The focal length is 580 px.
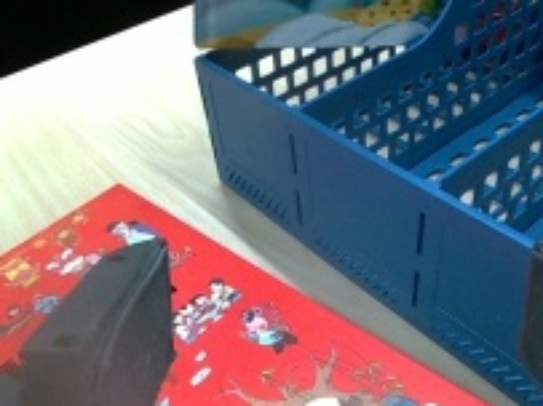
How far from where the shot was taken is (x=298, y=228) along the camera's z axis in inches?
12.98

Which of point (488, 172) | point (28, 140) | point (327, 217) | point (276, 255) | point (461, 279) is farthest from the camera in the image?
point (28, 140)

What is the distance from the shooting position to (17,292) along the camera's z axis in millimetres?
291

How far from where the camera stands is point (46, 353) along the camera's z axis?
0.069 m

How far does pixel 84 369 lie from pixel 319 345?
0.179m

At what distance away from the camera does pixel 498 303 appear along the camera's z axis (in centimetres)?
22.3

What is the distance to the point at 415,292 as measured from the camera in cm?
26.4

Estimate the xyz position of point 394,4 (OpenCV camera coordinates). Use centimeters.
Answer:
(7.5, -12.0, 35.7)

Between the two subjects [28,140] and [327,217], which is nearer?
[327,217]

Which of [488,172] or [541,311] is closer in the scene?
[541,311]

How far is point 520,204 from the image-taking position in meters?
0.302

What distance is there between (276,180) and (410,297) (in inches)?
4.01

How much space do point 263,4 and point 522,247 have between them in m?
0.203

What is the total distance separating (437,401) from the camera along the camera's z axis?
0.691 ft

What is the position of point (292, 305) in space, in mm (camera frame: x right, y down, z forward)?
(10, 46, 257)

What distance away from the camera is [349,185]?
0.878 ft

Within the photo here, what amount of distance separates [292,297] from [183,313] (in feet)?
0.165

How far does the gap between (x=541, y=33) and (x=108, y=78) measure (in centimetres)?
34.8

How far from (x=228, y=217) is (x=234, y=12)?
0.119 m

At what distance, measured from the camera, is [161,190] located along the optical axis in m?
0.388

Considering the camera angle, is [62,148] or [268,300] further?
[62,148]

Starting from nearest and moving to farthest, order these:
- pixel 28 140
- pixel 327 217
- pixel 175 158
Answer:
pixel 327 217, pixel 175 158, pixel 28 140

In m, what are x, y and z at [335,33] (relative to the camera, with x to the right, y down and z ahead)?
(0.039, -0.101, 0.352)
